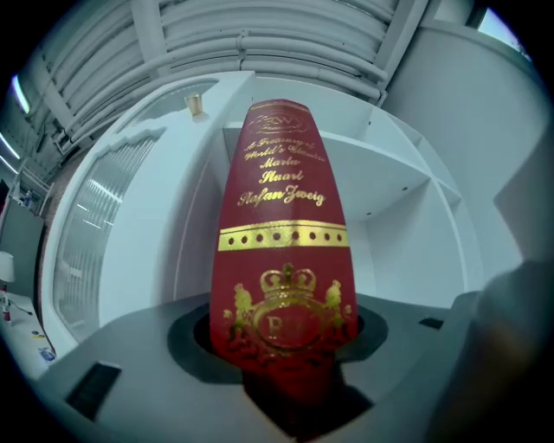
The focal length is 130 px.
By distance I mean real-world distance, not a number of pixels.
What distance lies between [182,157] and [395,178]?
0.319 meters

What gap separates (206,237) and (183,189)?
0.048 meters

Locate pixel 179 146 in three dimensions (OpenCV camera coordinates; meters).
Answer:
(-0.082, -0.063, 0.085)

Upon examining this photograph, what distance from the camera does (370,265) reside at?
12.98 inches

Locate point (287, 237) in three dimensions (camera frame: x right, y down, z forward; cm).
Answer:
(0.4, 0.7, 5.6)

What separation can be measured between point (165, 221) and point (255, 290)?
0.062 m

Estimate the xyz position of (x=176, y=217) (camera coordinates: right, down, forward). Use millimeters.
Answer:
(-60, -2, 66)

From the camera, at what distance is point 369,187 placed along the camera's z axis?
0.221m

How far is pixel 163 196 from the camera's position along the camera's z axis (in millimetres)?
66

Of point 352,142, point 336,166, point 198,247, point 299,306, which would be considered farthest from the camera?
point 336,166

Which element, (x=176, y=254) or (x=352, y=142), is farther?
(x=352, y=142)

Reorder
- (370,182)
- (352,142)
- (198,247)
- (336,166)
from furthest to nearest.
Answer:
(370,182) > (336,166) > (352,142) > (198,247)

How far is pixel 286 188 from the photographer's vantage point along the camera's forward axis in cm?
6.3

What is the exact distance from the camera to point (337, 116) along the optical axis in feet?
1.114

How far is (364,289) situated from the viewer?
304 mm

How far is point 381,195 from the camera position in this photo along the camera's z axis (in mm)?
246

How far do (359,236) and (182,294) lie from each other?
1.384 ft

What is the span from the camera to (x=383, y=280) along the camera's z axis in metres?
0.288

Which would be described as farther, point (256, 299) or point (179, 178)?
point (179, 178)

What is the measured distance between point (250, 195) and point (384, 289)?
42.5 centimetres

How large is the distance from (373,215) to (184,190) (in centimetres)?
43.1

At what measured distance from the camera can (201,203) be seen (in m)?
0.097
